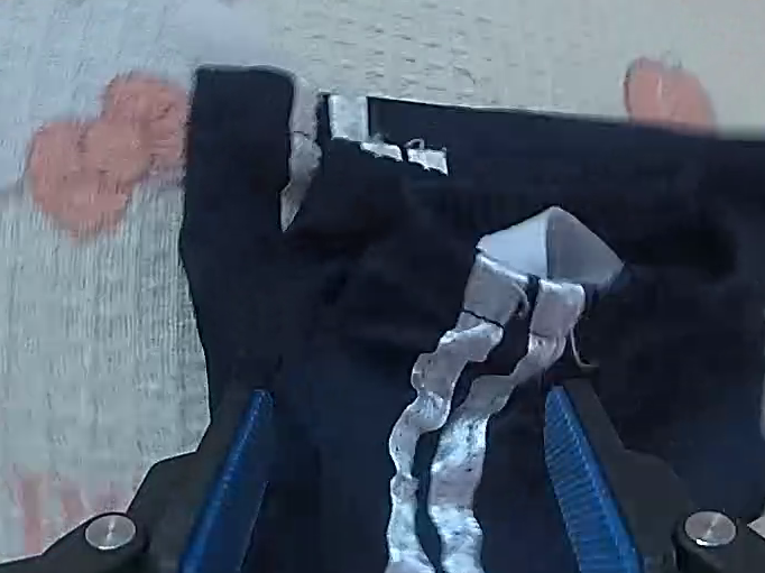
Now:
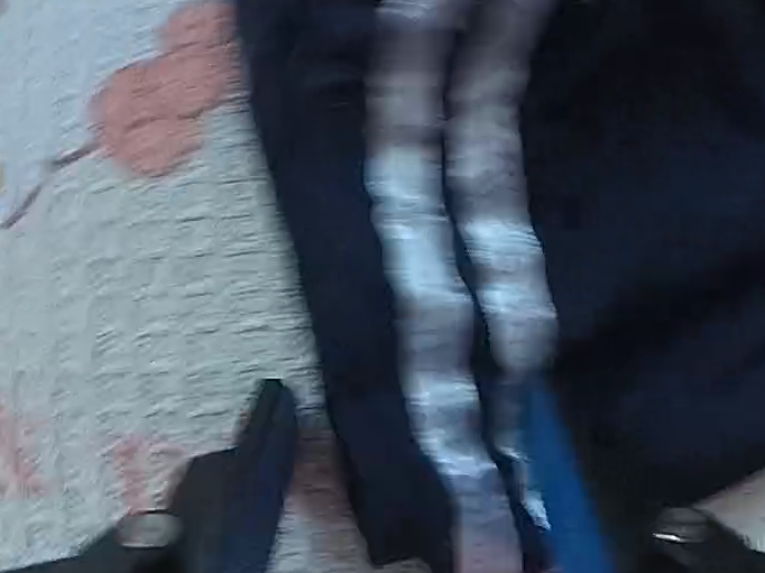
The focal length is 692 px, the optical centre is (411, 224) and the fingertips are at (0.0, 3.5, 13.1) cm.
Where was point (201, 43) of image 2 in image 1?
[139, 114]
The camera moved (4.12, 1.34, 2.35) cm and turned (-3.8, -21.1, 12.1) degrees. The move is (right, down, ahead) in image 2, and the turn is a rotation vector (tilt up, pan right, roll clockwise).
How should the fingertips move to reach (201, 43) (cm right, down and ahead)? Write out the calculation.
In image 1: (139, 114)
Lens distortion: large, but it has little effect on this depth
Corrected for the turn = (139, 114) rotated by (3.8, 21.1, -12.1) degrees = (384, 106)
Shift in x = 384 - 201 = 183 px
Pixels from centre = 384 - 411 = -27 px
Depth = (focal length · move right - pixels from centre · move ahead) / shift = (692 · 4.12 - (-27) · 2.35) / 183 = (2851.04 - (-63.45)) / 183 = 2914.49 / 183 = 15.9 cm
Right of the camera ≈ -5.1 cm
Down from the camera ≈ -4.4 cm
Offset = (right, down, depth) - fingertips = (-5.1, -4.4, 15.9) - (0.0, 3.5, 13.1) = (-5.1, -7.9, 2.8) cm
Between the fingers? no
